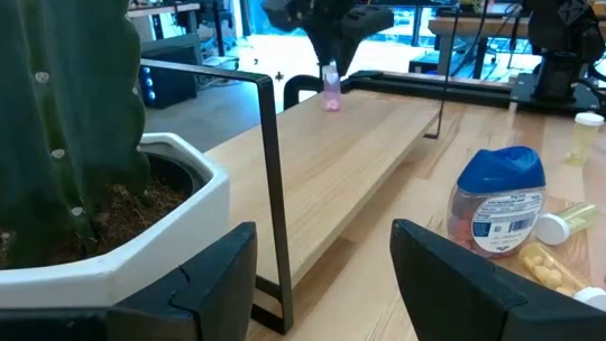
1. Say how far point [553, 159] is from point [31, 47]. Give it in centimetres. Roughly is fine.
Just about 56 cm.
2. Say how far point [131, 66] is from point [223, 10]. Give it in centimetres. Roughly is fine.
Just about 452 cm.
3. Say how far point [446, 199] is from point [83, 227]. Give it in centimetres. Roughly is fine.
Just about 36 cm.
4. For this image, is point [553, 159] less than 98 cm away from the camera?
Yes
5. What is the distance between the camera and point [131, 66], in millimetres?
146 mm from the camera.
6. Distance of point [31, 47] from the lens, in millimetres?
Around 109 mm.
